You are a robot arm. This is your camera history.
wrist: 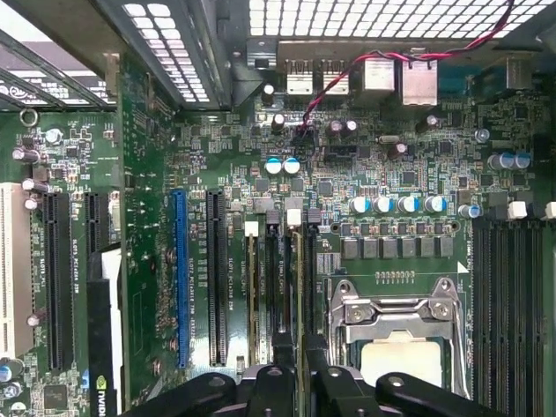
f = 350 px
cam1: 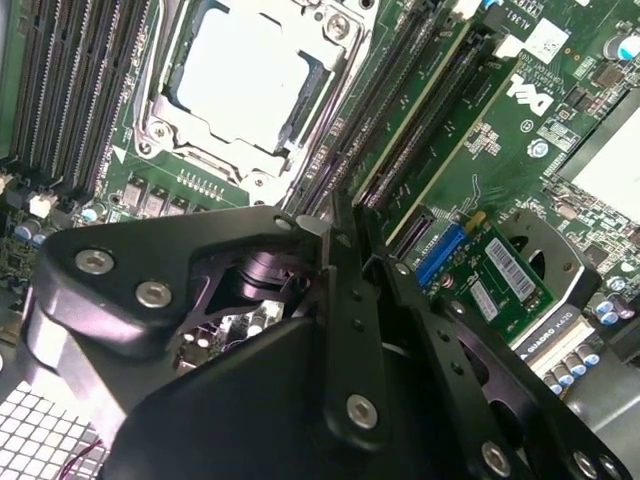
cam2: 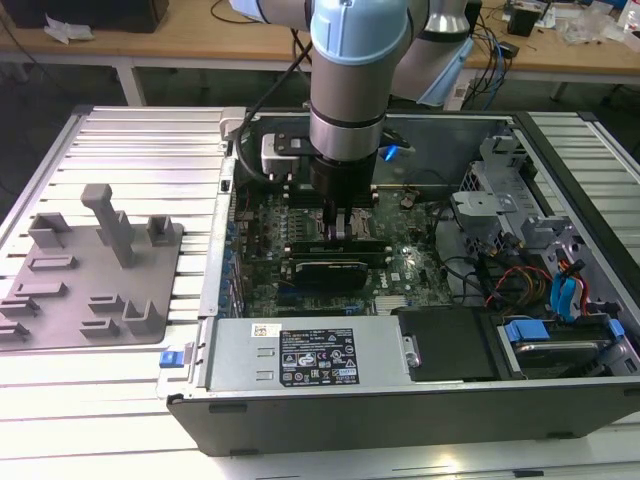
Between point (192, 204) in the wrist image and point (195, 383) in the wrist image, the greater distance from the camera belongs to point (192, 204) in the wrist image.
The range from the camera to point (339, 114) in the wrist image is 0.187m.
